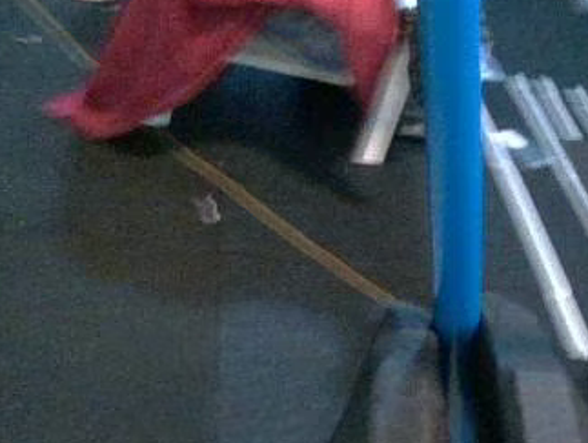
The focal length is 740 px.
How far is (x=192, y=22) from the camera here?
120.3 centimetres

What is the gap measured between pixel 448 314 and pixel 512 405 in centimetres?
1.8

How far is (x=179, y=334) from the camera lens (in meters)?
1.12

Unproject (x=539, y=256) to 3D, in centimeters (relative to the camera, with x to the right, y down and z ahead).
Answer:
(50.2, 7.1, 147.6)

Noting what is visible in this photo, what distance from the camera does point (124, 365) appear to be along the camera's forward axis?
3.486 ft

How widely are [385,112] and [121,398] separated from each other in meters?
0.77

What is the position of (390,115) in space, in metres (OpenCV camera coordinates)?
(0.196, -0.212, 1.494)

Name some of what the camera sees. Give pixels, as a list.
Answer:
- blue shaft (446, 72)

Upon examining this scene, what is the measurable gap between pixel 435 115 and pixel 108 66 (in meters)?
1.34

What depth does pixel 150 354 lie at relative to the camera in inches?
42.69

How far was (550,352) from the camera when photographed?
81 mm

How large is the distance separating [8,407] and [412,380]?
997 mm

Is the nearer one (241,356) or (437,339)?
(437,339)

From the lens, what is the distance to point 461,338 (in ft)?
0.29

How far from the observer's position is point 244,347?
113.0cm

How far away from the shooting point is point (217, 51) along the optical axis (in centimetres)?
123.0
